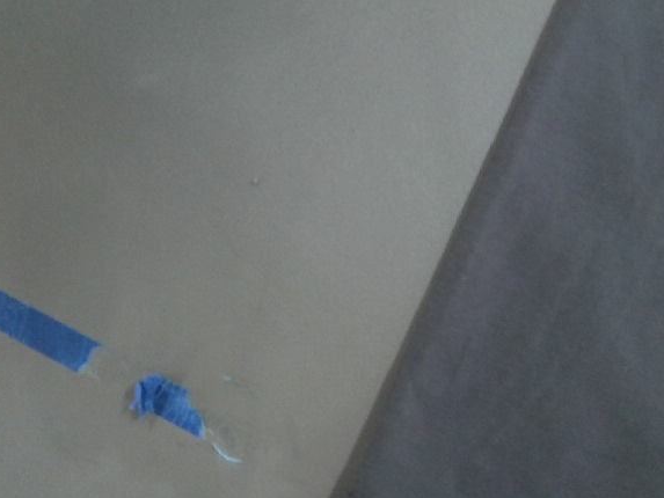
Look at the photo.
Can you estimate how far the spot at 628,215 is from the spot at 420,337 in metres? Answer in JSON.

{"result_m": 0.073}

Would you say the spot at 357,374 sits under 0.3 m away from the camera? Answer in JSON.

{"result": true}

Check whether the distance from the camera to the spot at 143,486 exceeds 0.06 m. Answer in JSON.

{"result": true}

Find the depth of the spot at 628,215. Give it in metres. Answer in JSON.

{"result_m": 0.162}

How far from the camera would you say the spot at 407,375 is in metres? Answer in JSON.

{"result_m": 0.157}

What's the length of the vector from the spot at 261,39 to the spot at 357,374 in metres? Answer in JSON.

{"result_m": 0.103}

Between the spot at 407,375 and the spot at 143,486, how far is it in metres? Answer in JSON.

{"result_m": 0.082}

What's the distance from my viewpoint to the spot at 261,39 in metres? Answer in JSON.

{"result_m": 0.162}

